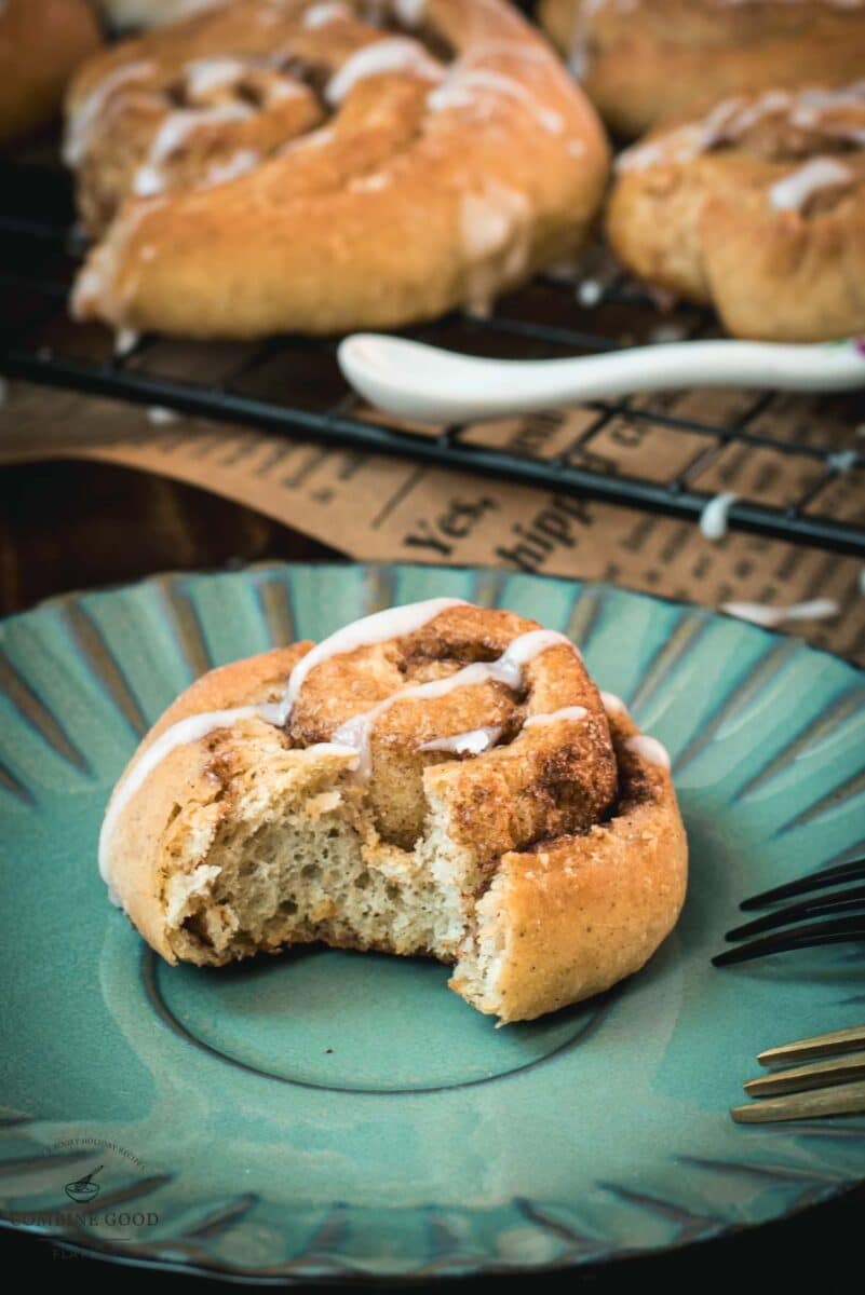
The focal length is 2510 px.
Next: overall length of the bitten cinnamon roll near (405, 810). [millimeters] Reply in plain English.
About 92mm, I think.
